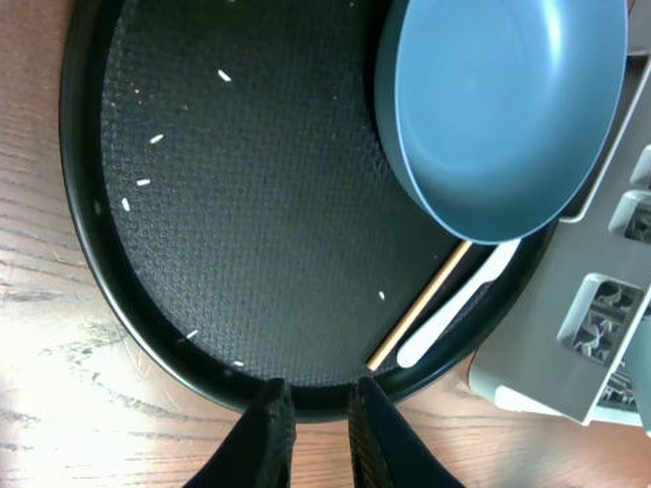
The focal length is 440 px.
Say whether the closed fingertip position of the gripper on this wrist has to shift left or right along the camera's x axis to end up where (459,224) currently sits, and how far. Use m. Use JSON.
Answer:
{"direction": "right", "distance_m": 0.086}

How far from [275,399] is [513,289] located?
0.331 metres

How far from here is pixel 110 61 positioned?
0.193 meters

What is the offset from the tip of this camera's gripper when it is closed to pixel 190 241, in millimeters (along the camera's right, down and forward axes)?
(-70, -35, 140)

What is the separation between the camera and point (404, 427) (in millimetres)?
71

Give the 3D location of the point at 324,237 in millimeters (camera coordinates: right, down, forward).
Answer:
(0, -4, 278)

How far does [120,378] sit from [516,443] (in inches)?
16.85

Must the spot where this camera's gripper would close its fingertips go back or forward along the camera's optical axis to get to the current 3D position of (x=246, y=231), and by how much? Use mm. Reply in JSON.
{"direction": "forward", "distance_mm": 154}

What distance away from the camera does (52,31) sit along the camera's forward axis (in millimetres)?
183

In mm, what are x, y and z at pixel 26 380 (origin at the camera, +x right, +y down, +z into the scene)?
(-149, 68, 216)

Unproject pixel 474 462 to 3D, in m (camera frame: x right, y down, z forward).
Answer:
(0.152, 0.224, 0.448)

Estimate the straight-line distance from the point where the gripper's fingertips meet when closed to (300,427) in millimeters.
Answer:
243

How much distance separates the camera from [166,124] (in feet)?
0.697

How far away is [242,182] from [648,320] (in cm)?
33.1

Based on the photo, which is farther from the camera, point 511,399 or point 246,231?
point 511,399

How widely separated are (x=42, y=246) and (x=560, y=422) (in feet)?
1.845

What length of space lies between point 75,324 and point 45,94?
0.362 ft

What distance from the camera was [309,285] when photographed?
0.925 feet

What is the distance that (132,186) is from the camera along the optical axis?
21.2cm

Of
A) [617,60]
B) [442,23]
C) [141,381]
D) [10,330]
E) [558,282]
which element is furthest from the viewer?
[558,282]

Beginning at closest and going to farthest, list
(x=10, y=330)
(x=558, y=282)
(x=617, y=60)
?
(x=10, y=330) → (x=617, y=60) → (x=558, y=282)

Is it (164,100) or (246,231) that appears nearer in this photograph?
(164,100)

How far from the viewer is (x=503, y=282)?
37.0 cm

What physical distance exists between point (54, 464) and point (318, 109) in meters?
0.243

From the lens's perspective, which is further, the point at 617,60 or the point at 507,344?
the point at 507,344

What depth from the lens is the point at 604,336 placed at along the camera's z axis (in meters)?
0.330

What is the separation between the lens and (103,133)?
0.199 metres
